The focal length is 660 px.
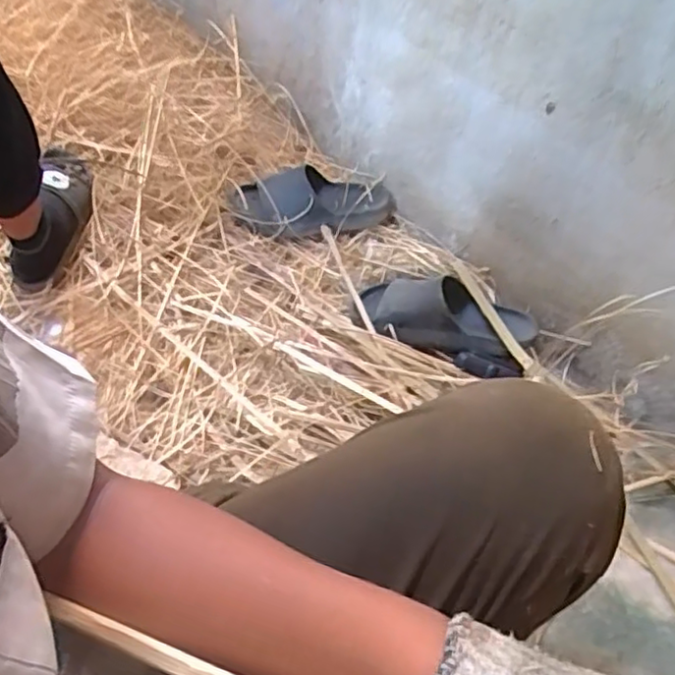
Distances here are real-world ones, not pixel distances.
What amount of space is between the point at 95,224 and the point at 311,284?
36.5 centimetres

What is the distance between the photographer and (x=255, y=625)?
29.0 cm

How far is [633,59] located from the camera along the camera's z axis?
30.78 inches

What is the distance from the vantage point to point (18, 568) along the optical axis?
0.263 meters

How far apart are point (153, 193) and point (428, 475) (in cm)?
84.4

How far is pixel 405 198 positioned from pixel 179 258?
41.8 cm

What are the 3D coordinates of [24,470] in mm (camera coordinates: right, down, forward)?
(-143, 61, 295)

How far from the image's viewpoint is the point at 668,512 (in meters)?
0.728

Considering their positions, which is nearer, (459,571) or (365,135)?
(459,571)

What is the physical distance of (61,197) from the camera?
102.6 centimetres

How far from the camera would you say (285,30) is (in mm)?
1224

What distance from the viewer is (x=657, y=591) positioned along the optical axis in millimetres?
669

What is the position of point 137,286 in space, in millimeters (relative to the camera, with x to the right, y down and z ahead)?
(-308, -78, 1007)

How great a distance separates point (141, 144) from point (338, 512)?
896mm

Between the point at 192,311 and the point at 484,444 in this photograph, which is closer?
the point at 484,444

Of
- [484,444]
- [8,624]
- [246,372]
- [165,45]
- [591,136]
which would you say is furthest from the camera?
[165,45]

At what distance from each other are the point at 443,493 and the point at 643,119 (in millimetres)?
619

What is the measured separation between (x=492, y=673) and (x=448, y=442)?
0.159 m

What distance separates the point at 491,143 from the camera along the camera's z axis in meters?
0.980

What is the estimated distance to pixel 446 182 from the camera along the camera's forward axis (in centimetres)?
109.3

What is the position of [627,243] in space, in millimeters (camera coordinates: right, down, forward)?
(375, -121, 864)

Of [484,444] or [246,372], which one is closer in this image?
[484,444]

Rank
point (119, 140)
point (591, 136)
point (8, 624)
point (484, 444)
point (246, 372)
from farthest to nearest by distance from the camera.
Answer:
point (119, 140)
point (246, 372)
point (591, 136)
point (484, 444)
point (8, 624)
